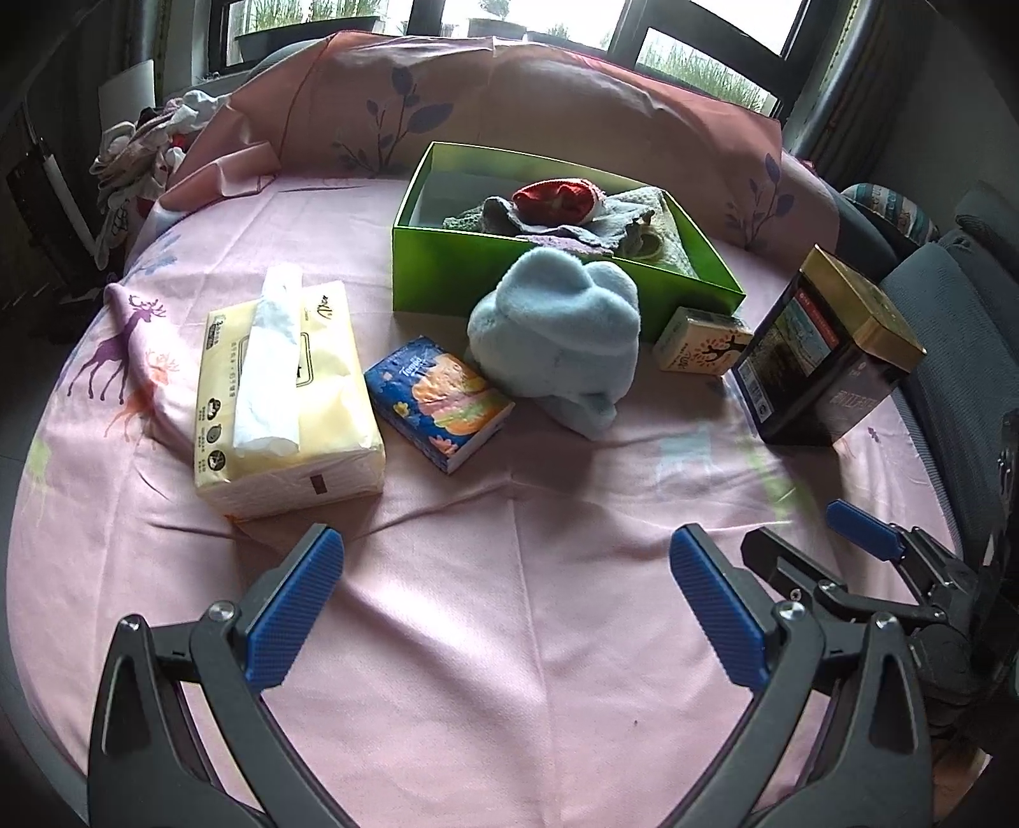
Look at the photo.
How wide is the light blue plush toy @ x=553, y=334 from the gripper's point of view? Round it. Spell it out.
Eight centimetres.

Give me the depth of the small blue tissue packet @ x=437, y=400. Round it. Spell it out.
Twenty centimetres.

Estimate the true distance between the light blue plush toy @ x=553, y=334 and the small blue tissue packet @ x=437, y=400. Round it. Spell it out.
Seven centimetres.

